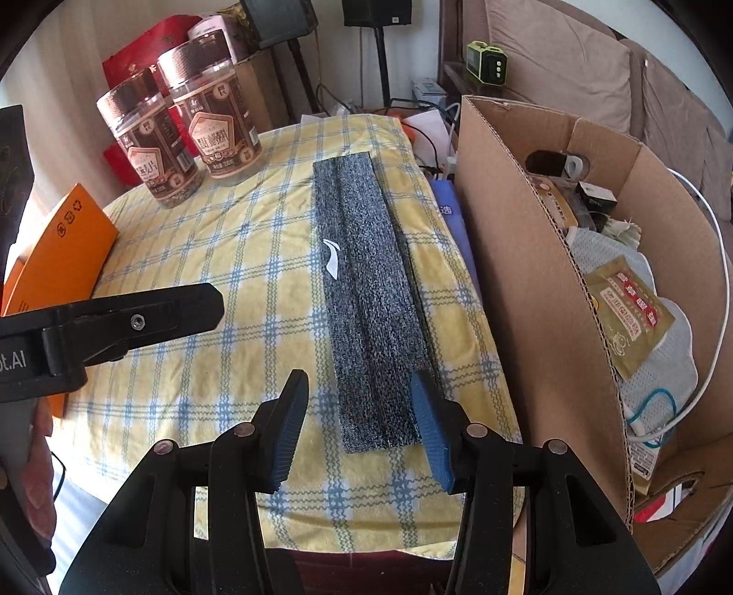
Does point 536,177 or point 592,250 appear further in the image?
point 536,177

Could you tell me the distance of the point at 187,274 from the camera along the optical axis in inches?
7.65

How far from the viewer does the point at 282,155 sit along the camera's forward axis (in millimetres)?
267

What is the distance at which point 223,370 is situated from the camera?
14.8 cm

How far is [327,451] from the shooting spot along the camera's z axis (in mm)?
119

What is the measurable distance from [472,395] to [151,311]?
139 mm

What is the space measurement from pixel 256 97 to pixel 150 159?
0.455 m

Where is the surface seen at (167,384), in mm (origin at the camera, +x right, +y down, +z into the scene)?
(-123, 52, 146)

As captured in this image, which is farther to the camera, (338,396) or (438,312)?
(438,312)

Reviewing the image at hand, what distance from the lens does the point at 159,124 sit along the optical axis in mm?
182

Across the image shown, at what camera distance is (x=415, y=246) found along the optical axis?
17.5cm

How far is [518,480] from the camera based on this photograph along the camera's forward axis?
58 millimetres

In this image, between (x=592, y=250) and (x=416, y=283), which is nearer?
(x=416, y=283)

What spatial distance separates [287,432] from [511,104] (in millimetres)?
291

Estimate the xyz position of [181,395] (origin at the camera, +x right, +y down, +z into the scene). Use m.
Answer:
(-0.109, 0.056, 0.141)

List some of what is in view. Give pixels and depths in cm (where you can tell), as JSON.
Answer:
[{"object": "orange card folder", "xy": [60, 256]}, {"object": "open cardboard box", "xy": [527, 256], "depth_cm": 12.4}, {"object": "brown sofa", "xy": [573, 60]}, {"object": "tan packet", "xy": [628, 316]}, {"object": "table", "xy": [220, 256], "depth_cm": 19.8}]

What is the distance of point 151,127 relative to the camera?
176 millimetres

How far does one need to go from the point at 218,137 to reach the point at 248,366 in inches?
8.15
